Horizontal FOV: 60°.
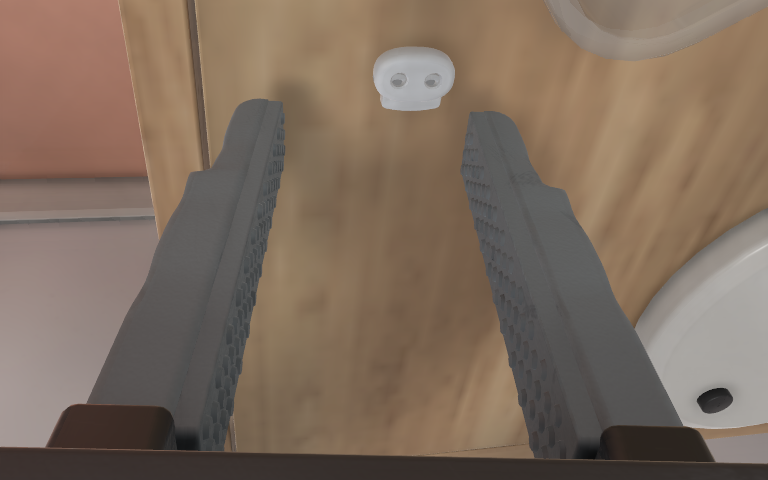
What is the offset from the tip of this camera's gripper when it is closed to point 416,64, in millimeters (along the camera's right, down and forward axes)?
(12, -25, 26)

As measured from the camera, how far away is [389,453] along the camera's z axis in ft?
1.17

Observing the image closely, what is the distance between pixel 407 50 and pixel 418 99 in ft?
0.05

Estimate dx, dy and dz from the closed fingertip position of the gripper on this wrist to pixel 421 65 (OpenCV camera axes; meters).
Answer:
(0.013, -0.025, 0.027)

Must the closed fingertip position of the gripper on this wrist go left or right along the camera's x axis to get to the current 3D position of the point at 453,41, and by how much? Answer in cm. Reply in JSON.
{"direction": "right", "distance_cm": 2.3}

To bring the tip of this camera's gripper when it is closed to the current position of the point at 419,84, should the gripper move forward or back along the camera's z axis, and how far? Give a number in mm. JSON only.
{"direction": "forward", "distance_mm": 31}

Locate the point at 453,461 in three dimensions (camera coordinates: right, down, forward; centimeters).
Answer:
(0.7, 2.1, 6.4)

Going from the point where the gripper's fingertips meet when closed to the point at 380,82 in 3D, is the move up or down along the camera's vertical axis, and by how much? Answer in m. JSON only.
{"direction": "up", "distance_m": 0.020}

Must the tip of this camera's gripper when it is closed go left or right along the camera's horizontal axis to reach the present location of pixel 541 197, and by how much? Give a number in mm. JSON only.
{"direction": "right", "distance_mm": 33}

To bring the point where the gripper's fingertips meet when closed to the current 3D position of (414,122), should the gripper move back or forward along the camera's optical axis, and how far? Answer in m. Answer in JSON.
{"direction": "forward", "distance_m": 0.049}

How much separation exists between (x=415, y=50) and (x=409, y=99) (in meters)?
0.01

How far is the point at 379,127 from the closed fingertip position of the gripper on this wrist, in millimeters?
49

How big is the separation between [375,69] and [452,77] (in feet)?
0.08

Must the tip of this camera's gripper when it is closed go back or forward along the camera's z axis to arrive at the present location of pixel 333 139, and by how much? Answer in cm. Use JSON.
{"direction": "forward", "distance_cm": 4.8}

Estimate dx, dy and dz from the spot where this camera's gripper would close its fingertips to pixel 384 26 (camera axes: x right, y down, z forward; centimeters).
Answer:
(0.2, -3.6, 2.5)

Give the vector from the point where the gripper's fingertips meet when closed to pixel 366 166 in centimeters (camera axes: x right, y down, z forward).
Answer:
(-0.4, 0.1, 5.8)

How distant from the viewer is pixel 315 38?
190 millimetres

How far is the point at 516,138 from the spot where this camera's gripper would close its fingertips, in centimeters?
3.6

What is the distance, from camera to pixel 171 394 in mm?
81

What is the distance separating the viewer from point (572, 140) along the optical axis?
0.759 ft
